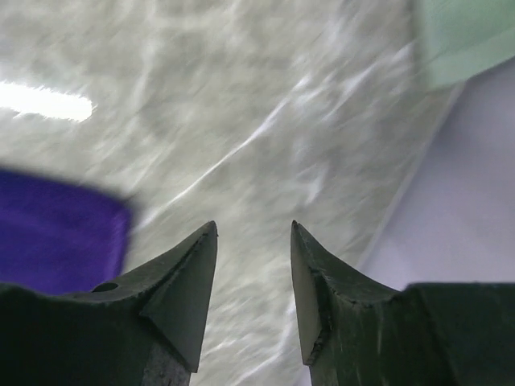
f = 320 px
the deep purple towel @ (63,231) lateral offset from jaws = 4.5 in left
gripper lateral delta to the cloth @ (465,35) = 4.1 in right
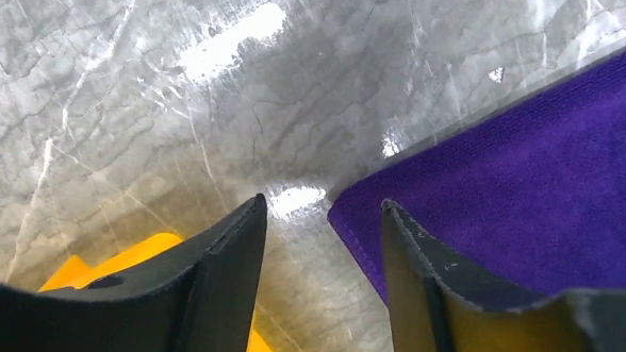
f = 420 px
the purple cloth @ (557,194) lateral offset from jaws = 3.9 in right
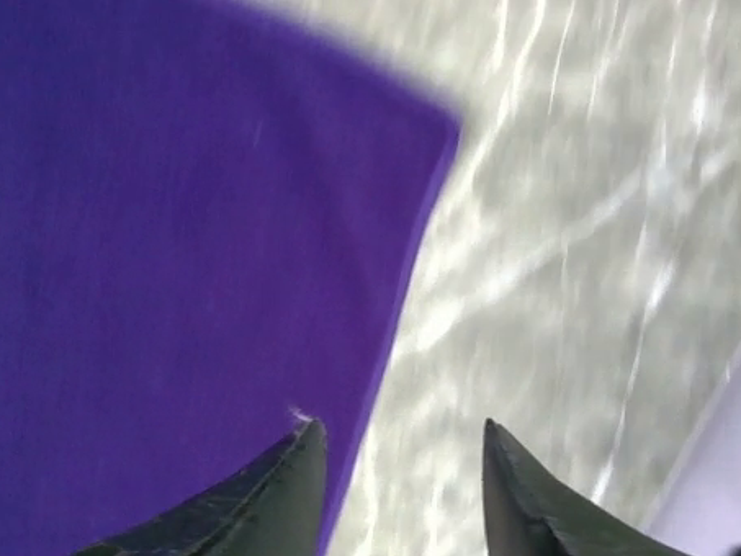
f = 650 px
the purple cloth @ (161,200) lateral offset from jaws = 4.0 in left
